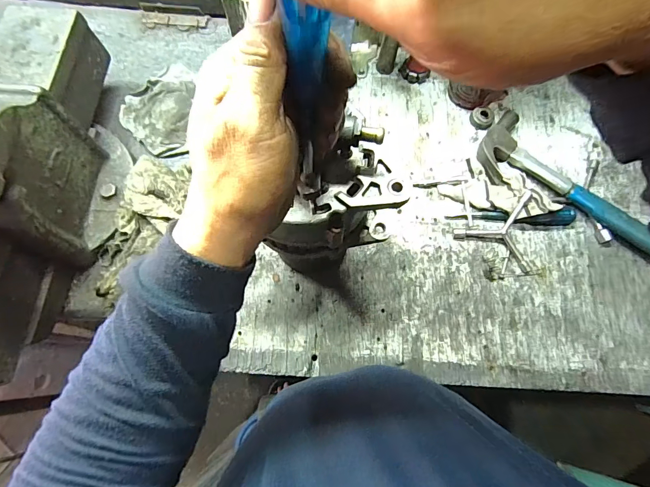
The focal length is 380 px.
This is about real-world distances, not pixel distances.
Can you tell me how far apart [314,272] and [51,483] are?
38.0 centimetres

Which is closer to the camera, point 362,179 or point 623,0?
point 623,0

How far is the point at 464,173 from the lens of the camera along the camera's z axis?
1.979 feet

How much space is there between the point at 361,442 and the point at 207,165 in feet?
0.722

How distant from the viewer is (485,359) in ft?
1.744

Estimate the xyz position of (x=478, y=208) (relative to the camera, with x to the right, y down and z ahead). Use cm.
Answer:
(24.1, -5.5, 58.7)

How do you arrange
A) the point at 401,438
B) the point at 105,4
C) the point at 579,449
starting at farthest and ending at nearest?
1. the point at 579,449
2. the point at 105,4
3. the point at 401,438

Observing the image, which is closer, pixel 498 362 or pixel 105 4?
pixel 498 362

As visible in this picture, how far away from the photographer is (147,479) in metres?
0.239

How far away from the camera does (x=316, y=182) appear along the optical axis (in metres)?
0.298

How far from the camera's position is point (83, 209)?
1.853ft

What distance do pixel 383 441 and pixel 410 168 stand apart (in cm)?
44.5

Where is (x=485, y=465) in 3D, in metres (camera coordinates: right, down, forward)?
(0.104, 0.144, 0.243)

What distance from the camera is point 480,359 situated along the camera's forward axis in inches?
20.90

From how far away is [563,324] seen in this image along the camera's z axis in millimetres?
545

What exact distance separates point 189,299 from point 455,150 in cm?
53.6

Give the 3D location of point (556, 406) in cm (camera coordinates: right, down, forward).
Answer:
(86.4, 60.8, 139.3)

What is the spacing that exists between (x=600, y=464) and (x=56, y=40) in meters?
1.895

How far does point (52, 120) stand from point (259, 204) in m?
0.452

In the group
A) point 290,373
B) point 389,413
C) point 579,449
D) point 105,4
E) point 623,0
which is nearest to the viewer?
point 623,0

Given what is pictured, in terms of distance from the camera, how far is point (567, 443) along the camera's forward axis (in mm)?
1370

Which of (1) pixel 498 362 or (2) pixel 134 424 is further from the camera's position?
(1) pixel 498 362

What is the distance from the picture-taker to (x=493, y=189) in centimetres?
59.1
